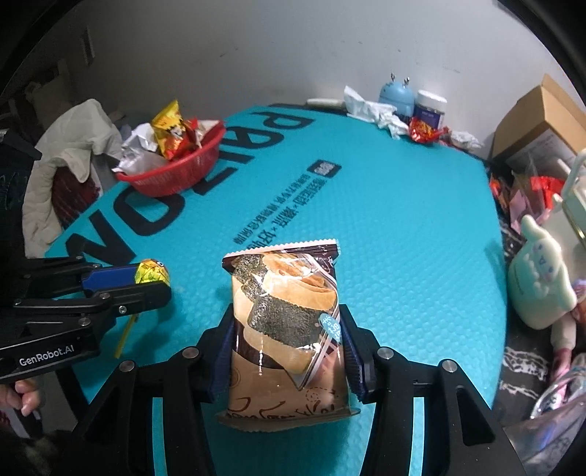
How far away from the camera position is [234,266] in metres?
0.119

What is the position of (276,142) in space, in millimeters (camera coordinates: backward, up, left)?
(-356, 186, 21)

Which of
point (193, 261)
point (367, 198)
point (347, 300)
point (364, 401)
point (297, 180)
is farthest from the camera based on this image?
point (297, 180)

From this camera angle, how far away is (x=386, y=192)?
252 mm

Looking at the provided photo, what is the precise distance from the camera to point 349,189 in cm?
25.9

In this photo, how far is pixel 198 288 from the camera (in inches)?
7.35

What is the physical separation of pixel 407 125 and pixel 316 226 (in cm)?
32.1

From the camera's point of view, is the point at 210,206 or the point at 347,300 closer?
the point at 347,300

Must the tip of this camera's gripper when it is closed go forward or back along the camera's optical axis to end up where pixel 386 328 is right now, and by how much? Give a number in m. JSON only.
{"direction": "forward", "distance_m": 0.022}

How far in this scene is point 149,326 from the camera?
163mm

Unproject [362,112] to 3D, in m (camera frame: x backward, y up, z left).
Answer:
(-0.403, 0.297, -0.160)

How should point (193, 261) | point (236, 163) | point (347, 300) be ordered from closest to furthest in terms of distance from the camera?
point (347, 300) → point (193, 261) → point (236, 163)

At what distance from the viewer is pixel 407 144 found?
339mm

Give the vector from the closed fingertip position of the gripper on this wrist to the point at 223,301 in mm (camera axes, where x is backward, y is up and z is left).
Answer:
(-48, -6, 55)

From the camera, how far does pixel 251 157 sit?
32.5 cm

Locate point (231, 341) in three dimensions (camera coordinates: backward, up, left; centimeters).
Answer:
(-9.4, -4.2, 2.6)

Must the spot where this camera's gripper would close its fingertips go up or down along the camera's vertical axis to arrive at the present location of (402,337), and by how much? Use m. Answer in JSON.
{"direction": "down", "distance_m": 0.028}

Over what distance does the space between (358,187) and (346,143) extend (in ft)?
0.423

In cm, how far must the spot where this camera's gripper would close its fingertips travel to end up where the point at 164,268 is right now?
9.2

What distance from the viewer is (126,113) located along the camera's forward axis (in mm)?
1048

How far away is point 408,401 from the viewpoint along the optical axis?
0.050 meters

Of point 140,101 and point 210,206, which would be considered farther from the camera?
point 140,101

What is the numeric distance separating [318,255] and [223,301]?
97 mm

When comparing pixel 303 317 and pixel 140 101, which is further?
pixel 140 101

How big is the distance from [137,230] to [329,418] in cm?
28.7

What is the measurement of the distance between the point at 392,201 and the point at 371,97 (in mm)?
386

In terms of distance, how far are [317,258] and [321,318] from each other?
0.111 feet
